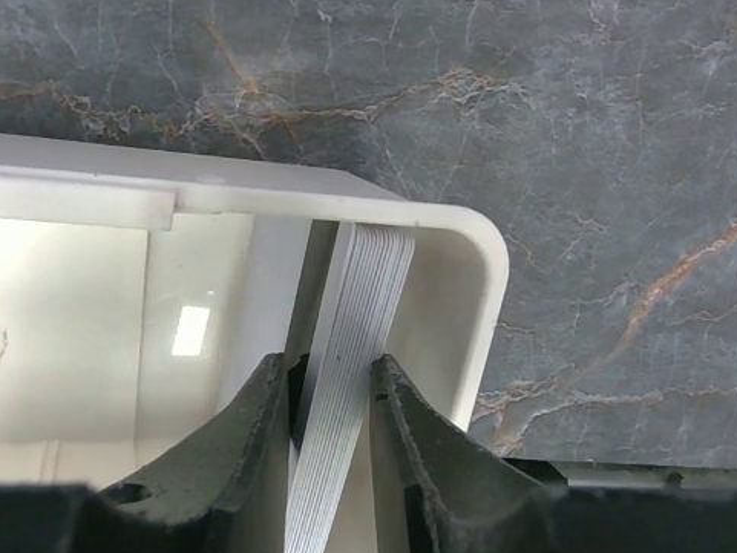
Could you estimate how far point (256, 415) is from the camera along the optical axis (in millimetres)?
104

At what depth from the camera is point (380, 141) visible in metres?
0.185

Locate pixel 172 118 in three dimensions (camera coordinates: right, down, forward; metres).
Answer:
(-0.049, -0.039, 0.164)

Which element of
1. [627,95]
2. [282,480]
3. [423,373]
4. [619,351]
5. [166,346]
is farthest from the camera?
[619,351]

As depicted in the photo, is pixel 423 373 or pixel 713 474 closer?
pixel 423 373

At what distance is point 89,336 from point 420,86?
0.111 m

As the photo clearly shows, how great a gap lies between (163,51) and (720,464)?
0.275 m

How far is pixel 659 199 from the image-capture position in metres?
0.225

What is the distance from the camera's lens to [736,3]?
0.207 meters

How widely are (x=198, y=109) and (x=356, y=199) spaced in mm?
67

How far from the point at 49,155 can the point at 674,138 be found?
0.610 ft

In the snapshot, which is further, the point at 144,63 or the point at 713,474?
the point at 713,474

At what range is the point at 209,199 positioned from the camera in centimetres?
11.0

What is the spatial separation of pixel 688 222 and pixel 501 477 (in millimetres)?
183

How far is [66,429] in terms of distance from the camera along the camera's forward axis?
178 millimetres

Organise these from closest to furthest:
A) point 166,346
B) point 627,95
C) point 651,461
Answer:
point 166,346, point 627,95, point 651,461

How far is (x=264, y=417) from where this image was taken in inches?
4.14

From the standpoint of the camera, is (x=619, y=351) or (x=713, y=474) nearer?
(x=619, y=351)

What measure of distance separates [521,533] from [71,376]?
0.518 ft

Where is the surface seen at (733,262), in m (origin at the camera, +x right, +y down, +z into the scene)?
(0.132, -0.005, 0.247)

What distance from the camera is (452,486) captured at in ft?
0.254

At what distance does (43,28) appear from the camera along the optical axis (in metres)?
0.148

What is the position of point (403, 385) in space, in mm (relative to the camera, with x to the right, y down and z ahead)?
(6, 20, 122)
